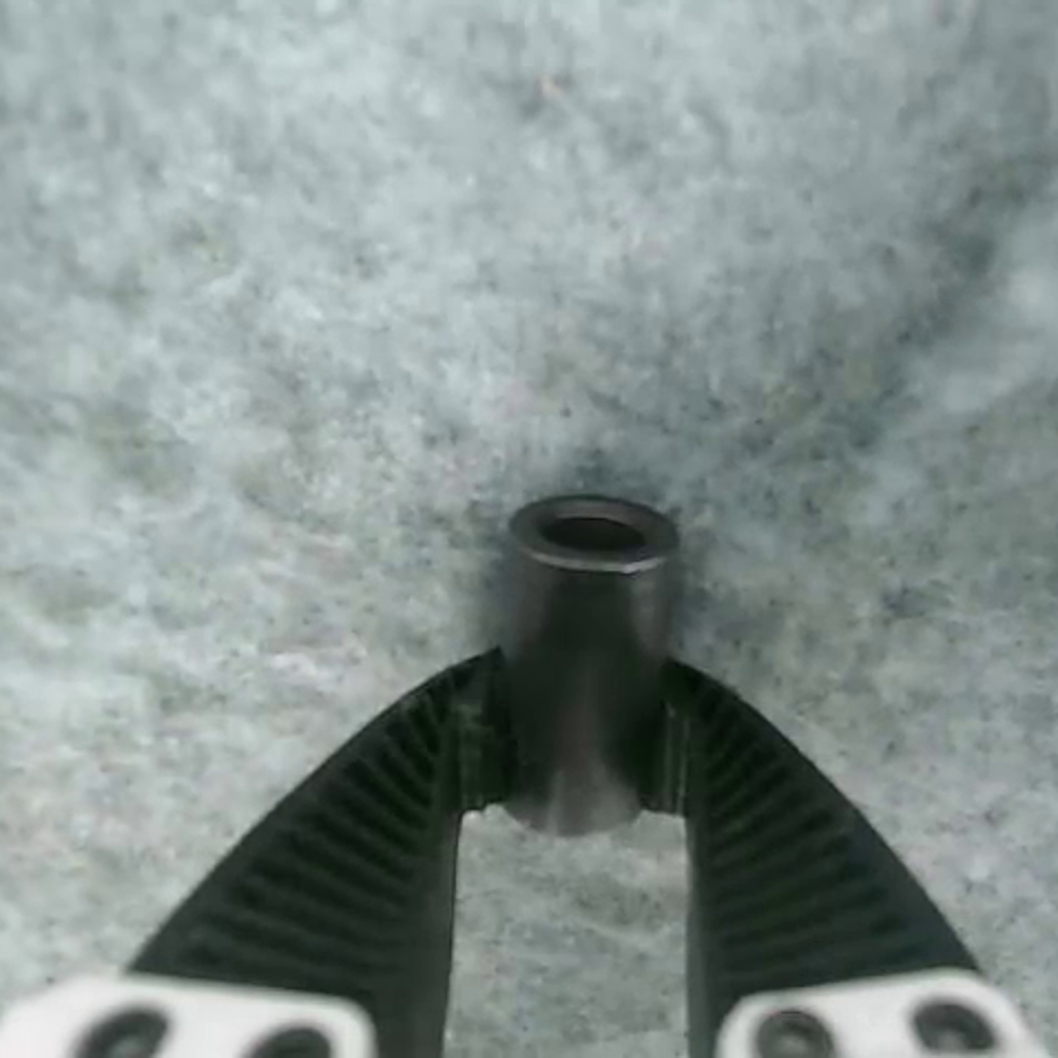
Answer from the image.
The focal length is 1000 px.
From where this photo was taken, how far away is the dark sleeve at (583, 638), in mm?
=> 102 millimetres.
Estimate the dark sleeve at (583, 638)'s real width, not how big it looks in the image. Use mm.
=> About 17 millimetres.
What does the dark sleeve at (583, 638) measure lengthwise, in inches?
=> It comes to about 1.5 inches.
